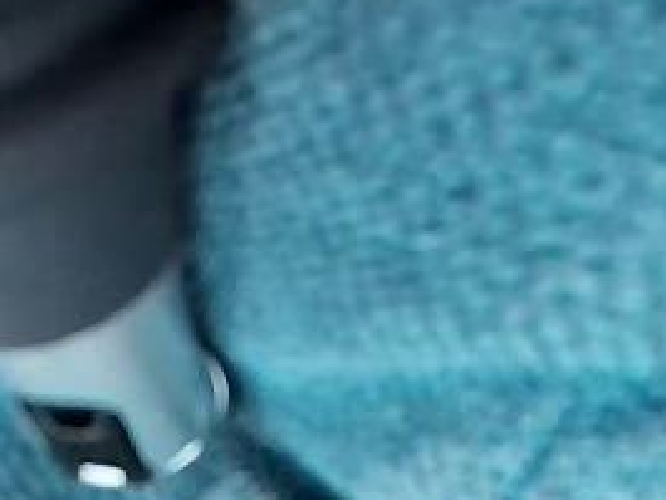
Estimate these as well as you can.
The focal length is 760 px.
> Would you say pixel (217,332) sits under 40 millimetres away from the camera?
no
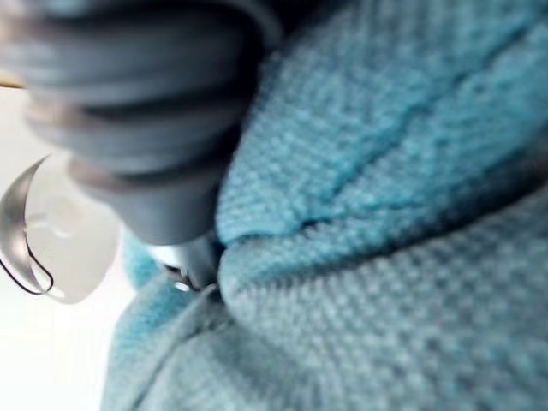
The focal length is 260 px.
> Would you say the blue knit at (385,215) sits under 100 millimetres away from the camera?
yes
